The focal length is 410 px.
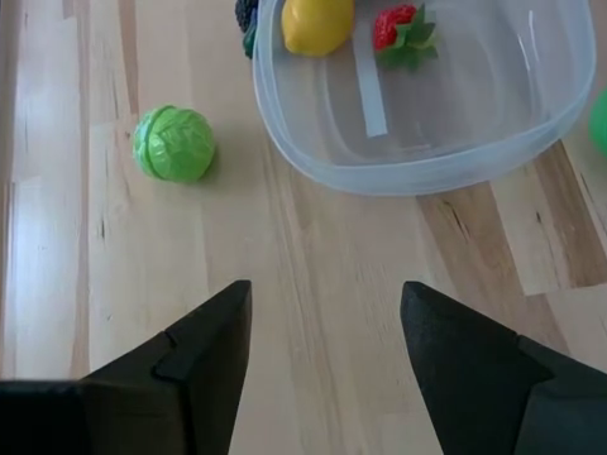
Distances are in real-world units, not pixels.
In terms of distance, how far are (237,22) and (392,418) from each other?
0.952 ft

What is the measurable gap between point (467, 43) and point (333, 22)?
0.086 metres

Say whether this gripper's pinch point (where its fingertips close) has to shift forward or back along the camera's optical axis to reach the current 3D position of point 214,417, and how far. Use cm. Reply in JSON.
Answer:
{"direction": "back", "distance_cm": 3.9}

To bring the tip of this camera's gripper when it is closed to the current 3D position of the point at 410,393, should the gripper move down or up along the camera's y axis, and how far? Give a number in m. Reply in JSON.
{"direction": "down", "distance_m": 0.065}

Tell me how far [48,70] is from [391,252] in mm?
325

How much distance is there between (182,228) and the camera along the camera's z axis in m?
0.269

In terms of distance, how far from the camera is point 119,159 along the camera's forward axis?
29.8 cm

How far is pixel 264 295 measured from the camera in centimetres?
24.2

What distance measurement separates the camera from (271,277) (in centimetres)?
24.5

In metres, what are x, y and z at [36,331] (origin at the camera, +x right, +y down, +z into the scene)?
(-0.182, 0.071, 0.272)

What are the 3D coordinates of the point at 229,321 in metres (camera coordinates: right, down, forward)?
(-0.014, 0.018, 0.079)

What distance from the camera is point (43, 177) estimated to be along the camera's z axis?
0.310m

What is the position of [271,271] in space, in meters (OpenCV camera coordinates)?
(-0.020, 0.026, 0.246)

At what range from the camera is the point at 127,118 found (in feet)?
1.009

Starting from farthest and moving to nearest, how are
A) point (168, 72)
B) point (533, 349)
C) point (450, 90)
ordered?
1. point (168, 72)
2. point (450, 90)
3. point (533, 349)

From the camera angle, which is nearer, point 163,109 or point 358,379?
point 358,379

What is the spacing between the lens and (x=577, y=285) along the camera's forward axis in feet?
0.677

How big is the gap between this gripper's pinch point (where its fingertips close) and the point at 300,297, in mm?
130

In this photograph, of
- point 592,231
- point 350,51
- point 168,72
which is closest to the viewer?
point 592,231

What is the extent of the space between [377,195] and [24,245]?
0.840 ft

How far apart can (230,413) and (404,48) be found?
24.5cm

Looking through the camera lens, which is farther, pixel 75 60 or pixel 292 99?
pixel 75 60

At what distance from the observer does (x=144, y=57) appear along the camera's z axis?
1.057 feet

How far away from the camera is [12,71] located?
354 millimetres

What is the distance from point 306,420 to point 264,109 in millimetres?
190

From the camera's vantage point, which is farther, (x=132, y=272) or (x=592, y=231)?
(x=132, y=272)

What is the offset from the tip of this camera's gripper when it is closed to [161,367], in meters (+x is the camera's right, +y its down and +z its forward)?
(-0.030, 0.001, -0.048)
